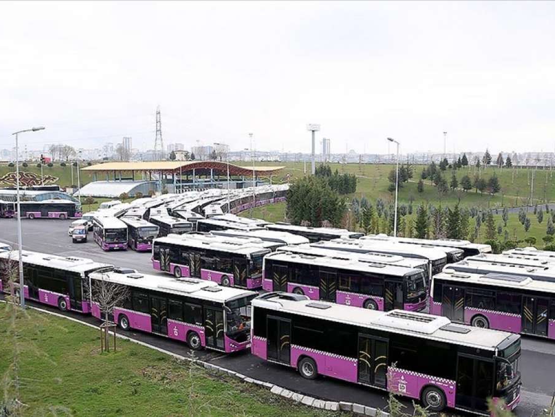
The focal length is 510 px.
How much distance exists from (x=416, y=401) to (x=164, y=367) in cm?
792

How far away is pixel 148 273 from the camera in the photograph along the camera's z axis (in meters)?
32.2

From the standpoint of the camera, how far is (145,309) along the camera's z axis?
787 inches

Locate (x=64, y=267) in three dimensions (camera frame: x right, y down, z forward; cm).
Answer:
(-981, 270, 2406)

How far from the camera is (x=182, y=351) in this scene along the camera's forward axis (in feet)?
60.1

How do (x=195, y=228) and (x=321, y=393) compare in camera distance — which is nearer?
(x=321, y=393)

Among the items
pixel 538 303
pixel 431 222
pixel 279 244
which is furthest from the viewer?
pixel 431 222

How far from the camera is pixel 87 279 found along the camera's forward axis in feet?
75.5

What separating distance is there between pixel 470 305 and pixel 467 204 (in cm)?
5849

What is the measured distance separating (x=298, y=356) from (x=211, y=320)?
3610 mm

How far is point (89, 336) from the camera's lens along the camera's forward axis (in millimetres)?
19974

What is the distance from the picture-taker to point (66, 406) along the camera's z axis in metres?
13.7

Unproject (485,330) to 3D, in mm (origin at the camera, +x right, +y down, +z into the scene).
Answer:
(5563, 3264, 13561)

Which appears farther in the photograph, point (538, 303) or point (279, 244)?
point (279, 244)

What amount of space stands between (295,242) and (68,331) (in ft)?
45.6

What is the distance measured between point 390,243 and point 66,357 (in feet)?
58.3

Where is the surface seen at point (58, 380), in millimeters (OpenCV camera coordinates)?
(-4358, 3423, 10419)

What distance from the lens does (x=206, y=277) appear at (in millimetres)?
28759

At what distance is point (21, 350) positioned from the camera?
27.9 feet

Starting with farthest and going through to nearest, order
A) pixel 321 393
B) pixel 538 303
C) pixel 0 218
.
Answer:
pixel 0 218
pixel 538 303
pixel 321 393

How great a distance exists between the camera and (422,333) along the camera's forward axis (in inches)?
523

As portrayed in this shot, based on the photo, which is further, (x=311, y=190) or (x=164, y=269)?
(x=311, y=190)

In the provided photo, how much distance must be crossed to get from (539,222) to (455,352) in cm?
4532
